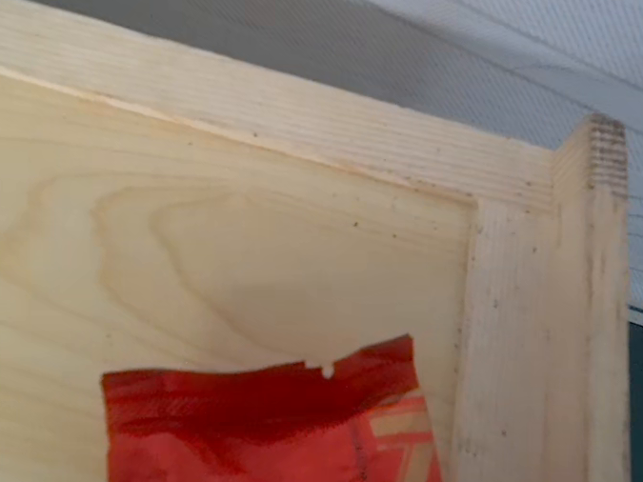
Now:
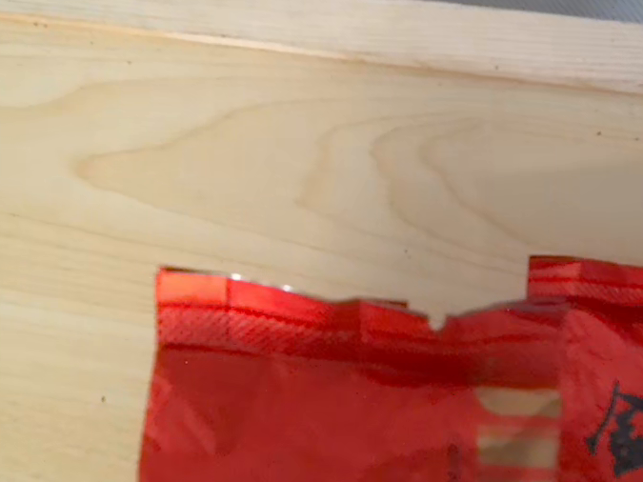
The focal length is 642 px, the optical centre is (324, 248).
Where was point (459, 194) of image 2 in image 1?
[186, 275]
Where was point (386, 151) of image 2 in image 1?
[110, 214]
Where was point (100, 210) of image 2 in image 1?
out of view
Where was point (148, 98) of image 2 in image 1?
out of view
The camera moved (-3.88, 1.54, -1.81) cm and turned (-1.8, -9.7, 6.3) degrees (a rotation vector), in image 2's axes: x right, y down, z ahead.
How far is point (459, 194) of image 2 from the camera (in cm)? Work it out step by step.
In image 1: (186, 275)
Lens distortion: small
Corrected for the turn = (186, 275) rotated by (1.8, 9.7, -6.3) degrees = (299, 263)
Parallax in x = 299 − 459 = -160 px
Pixels from centre = 299 − 324 = -25 px
Depth = (focal length × move right − pixels from centre × move ahead) ÷ parallax = (642 × (-3.88) − (-25) × (-1.81)) ÷ (-160) = (-2490.96 − 45.25) ÷ (-160) = -2536.21 ÷ (-160) = 15.9 cm
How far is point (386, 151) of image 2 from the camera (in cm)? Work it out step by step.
In image 1: (110, 214)
Lens distortion: small, but non-square pixels can throw off triangulation
Depth ≈ 16.3 cm
